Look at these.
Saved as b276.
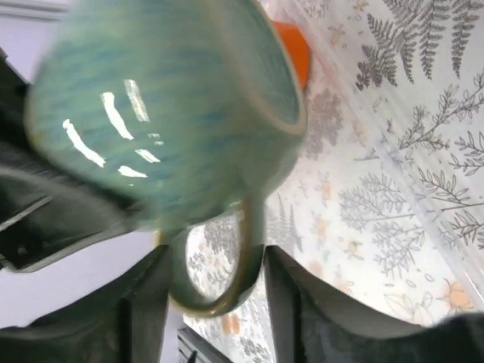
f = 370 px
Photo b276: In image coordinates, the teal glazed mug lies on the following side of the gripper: left.
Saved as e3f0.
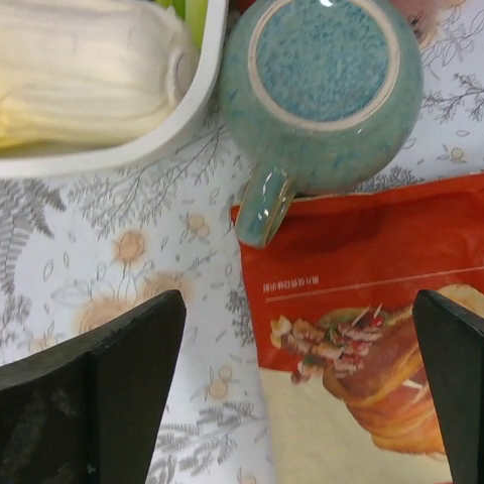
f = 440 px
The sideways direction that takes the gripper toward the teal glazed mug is right.
